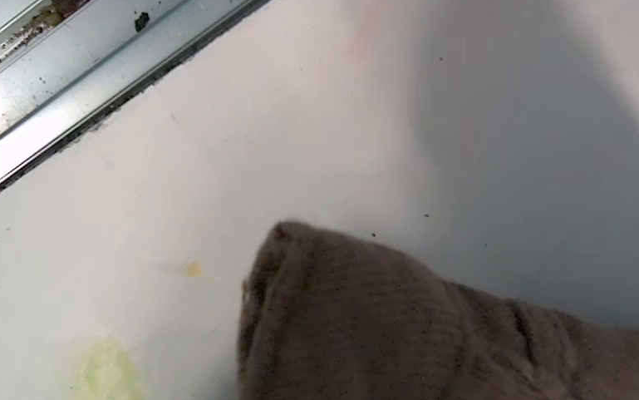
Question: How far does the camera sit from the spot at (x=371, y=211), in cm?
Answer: Maybe 17 centimetres.

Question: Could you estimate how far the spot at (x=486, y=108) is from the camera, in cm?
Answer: The spot at (x=486, y=108) sits about 16 centimetres away.

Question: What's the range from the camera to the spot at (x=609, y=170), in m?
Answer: The depth is 0.17 metres.

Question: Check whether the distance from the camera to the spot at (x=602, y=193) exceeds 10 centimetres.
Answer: Yes.

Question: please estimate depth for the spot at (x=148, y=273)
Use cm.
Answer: About 17 centimetres.

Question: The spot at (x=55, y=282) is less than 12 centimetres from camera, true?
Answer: No.

